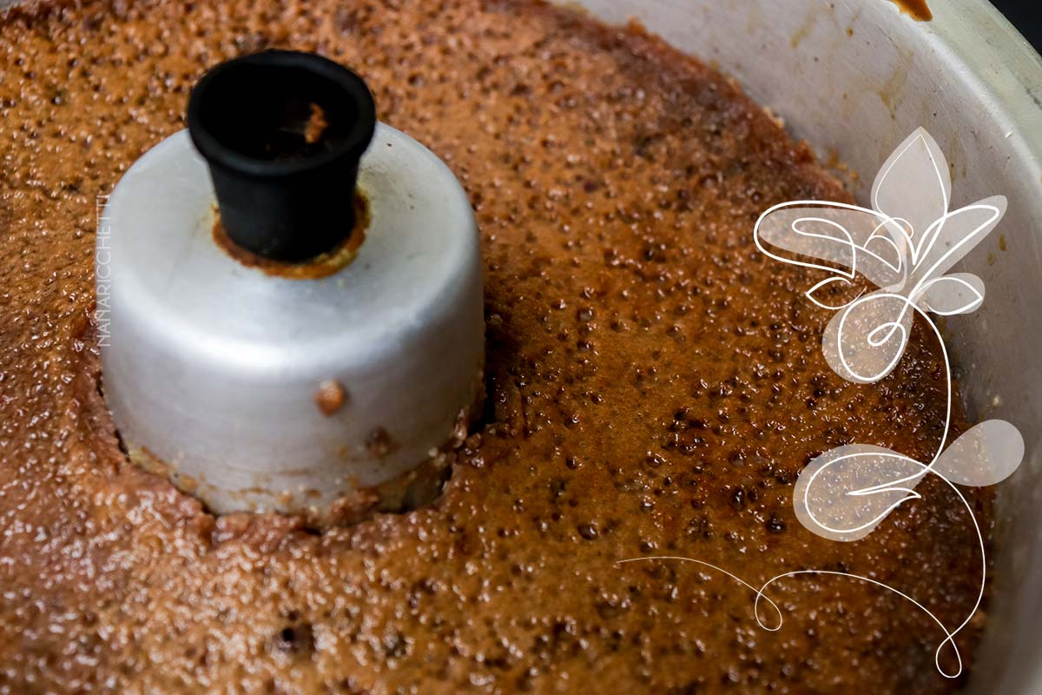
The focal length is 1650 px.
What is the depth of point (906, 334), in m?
0.319
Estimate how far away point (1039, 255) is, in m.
0.291
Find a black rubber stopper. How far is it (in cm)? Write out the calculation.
Location: (283, 149)
Edge pixels: (269, 51), (298, 260)
Size in the image = √((298 - 269)² + (260 - 51)²) = 211 px
Physical size ≈ 3.2 cm
Depth = focal length × physical size / size in the image = 1650 × 3.2 / 211 = 25.0 cm
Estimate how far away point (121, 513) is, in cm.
27.4
